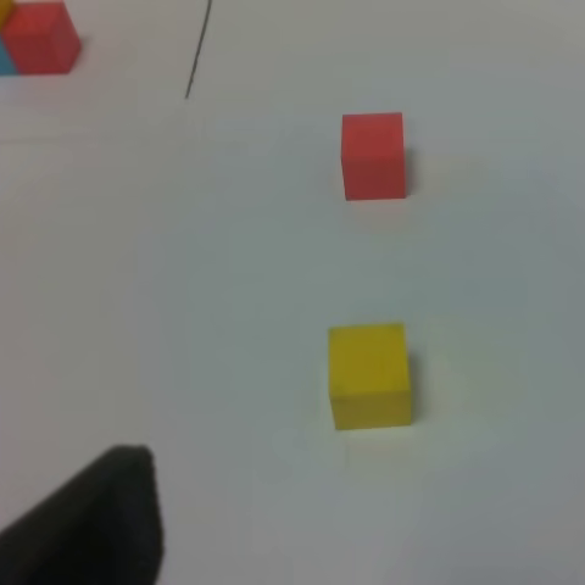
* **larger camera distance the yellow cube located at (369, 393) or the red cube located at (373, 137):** The red cube
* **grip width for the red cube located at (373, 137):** 4cm
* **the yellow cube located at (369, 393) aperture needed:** 4cm
